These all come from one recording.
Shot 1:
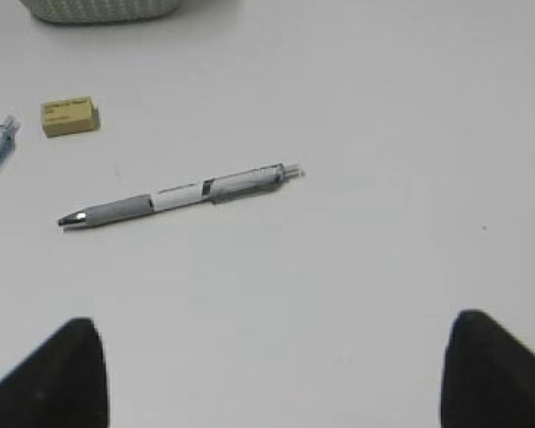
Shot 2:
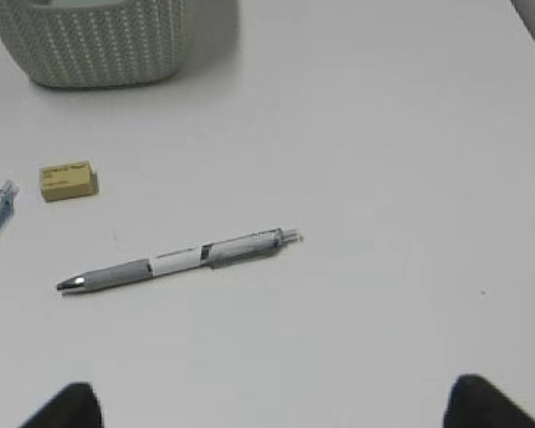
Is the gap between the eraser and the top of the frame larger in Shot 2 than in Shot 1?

yes

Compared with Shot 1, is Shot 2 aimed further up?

yes

